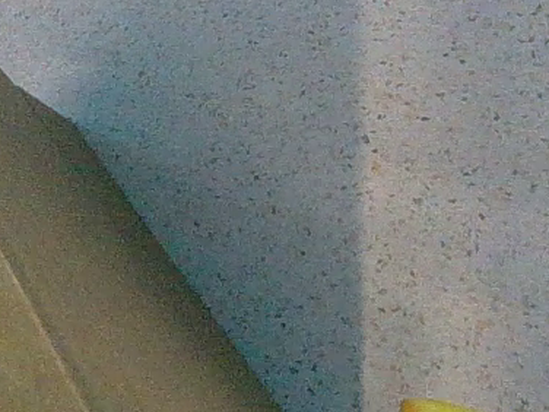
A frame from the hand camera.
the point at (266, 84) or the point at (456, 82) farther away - the point at (266, 84)
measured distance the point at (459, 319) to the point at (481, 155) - 7.1 cm
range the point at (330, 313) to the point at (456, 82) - 12.0 cm
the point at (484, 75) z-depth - 26.2 cm
